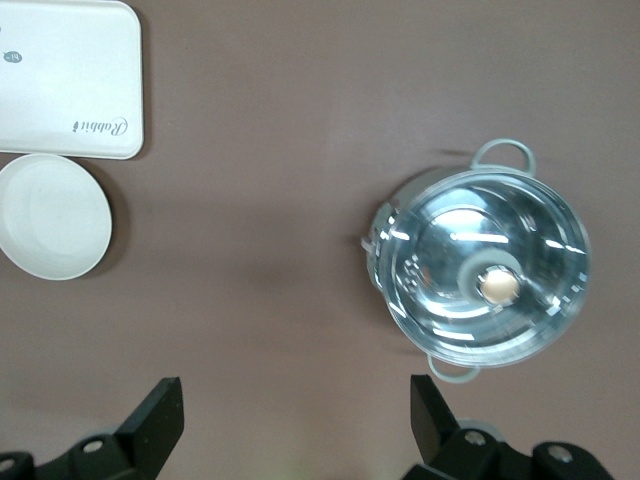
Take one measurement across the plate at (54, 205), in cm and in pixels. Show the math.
Physical size ≈ 19.8 cm
Edges: (55, 279), (56, 155)
Apparent size = √((56 − 55)² + (279 − 155)²) = 124 px
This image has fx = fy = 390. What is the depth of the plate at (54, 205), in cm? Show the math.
Depth = focal length × physical size / apparent size = 390 × 19.8 / 124 = 62.3 cm
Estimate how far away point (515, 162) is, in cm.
55.6
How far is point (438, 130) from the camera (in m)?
0.556
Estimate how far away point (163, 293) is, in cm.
63.3
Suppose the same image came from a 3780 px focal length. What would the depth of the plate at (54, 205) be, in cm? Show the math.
Depth = focal length × physical size / apparent size = 3780 × 19.8 / 124 = 603.6 cm
